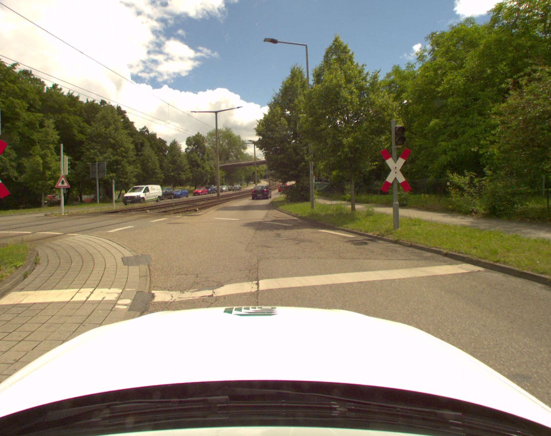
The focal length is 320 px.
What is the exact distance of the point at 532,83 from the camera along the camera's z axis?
987cm

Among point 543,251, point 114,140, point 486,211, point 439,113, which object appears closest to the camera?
point 543,251

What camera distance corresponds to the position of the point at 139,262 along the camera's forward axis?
643cm

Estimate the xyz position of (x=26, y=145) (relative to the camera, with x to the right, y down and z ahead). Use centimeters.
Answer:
(-2528, -718, 2992)

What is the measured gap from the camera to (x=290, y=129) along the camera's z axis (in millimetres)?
21314

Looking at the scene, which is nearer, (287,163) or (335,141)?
(335,141)

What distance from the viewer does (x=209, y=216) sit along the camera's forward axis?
1607 cm

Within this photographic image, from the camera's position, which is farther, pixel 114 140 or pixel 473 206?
pixel 114 140

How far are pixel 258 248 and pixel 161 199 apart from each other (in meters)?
28.4

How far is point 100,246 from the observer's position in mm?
7861

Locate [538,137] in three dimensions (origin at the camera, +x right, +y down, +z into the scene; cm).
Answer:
(803, -249, 1055)

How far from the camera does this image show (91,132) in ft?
109

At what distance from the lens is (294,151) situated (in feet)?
70.6

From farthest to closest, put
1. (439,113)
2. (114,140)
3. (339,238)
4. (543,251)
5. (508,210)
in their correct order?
(114,140)
(439,113)
(508,210)
(339,238)
(543,251)

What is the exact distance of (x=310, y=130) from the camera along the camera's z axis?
13.9 m

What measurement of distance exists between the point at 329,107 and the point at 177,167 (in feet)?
148

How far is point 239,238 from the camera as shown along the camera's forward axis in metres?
9.22

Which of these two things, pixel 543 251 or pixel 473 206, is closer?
pixel 543 251

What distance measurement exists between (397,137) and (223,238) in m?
17.9

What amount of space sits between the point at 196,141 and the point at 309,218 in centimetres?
5496

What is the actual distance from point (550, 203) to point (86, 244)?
14.5m

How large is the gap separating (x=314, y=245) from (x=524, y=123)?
7.62 metres

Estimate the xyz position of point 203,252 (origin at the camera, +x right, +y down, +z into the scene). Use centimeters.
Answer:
(-170, 78, 745)
